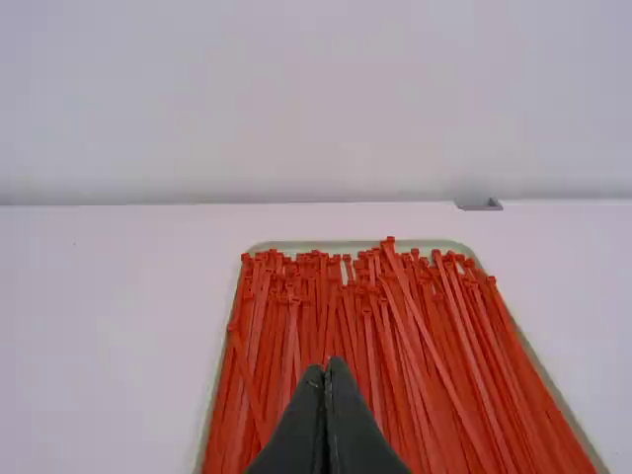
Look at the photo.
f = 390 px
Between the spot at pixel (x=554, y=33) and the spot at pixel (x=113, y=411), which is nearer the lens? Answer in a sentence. The spot at pixel (x=113, y=411) is closest.
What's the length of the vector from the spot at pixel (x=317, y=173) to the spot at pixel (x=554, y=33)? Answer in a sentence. They're about 35.6 centimetres apart.
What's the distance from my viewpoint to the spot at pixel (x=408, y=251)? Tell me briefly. Somewhere near 45.8 centimetres.
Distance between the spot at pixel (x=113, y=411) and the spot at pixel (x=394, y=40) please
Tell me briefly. roughly 49.5 centimetres
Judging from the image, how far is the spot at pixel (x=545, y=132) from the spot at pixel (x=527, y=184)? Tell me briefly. Estimated: 8.0 centimetres.
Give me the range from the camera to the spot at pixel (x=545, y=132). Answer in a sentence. I'd say 55.3 centimetres.
